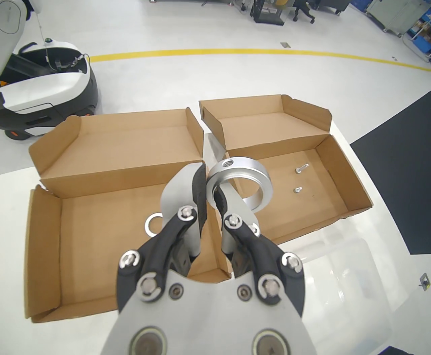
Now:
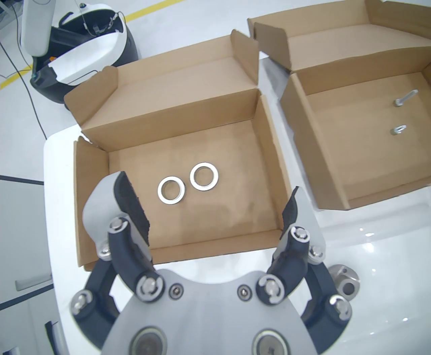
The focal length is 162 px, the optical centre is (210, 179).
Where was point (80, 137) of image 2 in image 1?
[38, 185]
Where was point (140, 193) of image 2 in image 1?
[93, 240]
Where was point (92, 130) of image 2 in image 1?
[51, 180]
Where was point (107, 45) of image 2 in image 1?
[67, 82]
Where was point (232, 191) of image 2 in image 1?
hidden
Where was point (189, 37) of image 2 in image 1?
[151, 89]
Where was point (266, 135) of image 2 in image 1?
hidden
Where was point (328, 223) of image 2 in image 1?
hidden
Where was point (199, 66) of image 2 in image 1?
[159, 129]
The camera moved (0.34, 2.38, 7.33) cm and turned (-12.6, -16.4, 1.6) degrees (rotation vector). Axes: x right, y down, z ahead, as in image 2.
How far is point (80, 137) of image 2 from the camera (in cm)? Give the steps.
In image 1: (38, 185)
Lens distortion: too large to triangulate
Depth ≈ 27.2 cm
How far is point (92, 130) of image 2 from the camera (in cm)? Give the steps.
In image 1: (51, 180)
Lens distortion: too large to triangulate
Depth ≈ 27.4 cm
